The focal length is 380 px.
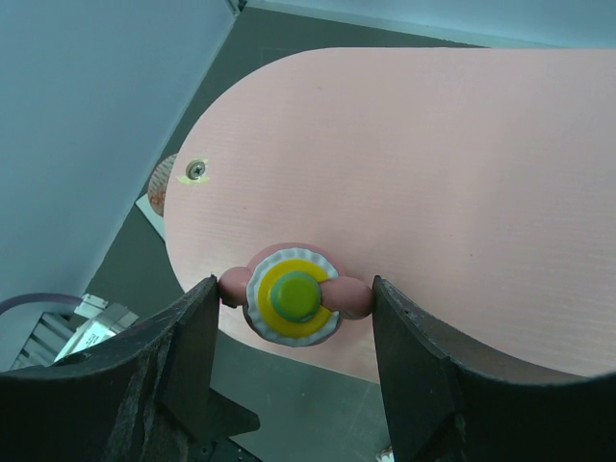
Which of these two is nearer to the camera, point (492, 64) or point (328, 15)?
point (492, 64)

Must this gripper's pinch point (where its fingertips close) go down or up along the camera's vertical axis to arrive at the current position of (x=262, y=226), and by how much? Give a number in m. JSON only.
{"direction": "up", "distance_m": 0.024}

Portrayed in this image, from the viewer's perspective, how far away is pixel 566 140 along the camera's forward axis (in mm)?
174

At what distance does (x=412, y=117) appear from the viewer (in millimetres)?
197

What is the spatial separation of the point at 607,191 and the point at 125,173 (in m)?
0.73

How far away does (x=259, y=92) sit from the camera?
0.23 m

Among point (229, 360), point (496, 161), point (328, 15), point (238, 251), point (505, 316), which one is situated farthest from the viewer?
point (328, 15)

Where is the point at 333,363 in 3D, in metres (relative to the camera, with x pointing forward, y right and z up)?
(0.172, 0.012, -0.059)

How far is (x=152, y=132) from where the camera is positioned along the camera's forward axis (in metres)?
0.73

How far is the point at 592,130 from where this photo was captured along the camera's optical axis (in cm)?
17.2

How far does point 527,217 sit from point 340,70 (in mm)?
128

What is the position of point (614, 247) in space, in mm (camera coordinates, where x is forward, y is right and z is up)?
(156, 129, -6)

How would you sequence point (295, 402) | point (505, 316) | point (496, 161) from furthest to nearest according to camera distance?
point (295, 402) → point (496, 161) → point (505, 316)

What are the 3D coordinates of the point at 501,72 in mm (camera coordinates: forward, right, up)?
(192, 100, 83)

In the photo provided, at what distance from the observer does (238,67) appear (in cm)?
72.5

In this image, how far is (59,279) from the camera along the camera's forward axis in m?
0.67

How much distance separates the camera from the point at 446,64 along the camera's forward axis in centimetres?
20.1

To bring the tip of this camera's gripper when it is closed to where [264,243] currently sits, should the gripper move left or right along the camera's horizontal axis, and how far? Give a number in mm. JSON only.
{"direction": "left", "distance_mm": 19}

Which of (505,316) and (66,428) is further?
(505,316)

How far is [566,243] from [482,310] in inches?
1.83

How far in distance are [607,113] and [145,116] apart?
0.71 meters

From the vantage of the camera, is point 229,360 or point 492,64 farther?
point 229,360

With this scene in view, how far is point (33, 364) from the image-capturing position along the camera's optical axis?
0.65 m

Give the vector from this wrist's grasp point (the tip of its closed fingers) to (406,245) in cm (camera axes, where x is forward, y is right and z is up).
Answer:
(3.0, 5.1, 1.5)

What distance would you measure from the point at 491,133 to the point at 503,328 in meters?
0.09

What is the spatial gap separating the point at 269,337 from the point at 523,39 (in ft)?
2.26

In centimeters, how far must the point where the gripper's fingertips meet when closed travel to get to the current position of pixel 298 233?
5.1
